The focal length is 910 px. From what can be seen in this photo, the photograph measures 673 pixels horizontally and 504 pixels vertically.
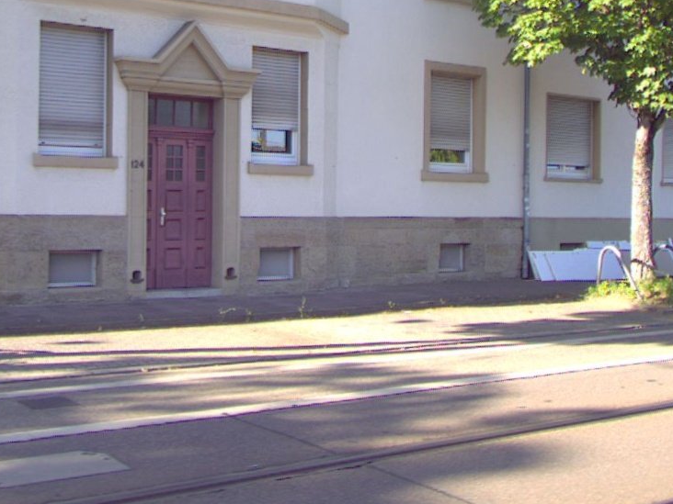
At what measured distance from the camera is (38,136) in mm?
11774

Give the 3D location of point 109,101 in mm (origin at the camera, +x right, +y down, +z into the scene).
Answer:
(-3150, -2016, 12203)

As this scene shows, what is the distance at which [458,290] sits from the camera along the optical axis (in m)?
15.0

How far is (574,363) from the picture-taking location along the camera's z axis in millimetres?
9494

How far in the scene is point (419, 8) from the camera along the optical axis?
53.9 ft

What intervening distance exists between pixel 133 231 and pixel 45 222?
1.35 m

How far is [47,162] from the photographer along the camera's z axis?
11.7m

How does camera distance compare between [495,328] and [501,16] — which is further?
[501,16]

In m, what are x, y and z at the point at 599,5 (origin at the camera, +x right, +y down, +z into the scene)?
(4.16, -3.86, 15.38)

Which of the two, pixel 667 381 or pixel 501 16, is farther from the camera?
pixel 501 16

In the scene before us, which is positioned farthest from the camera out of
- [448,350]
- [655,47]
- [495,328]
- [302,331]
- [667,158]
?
[667,158]

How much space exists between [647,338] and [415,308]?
10.6 feet

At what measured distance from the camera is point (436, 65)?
16.8 meters

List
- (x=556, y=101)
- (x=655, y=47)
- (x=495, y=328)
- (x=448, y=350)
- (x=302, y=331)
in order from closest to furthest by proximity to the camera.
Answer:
(x=448, y=350)
(x=302, y=331)
(x=495, y=328)
(x=655, y=47)
(x=556, y=101)

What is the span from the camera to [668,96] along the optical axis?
1531cm

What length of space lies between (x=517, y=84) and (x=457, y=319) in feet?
22.6

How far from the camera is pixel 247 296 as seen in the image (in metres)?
13.2

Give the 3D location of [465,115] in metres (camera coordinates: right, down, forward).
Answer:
(2.36, -2.49, 17.58)

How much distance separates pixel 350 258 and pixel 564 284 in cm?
389

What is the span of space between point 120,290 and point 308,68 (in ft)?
15.3

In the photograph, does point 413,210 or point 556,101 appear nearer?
point 413,210

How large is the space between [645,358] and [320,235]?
239 inches

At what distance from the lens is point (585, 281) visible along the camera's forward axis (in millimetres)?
16002
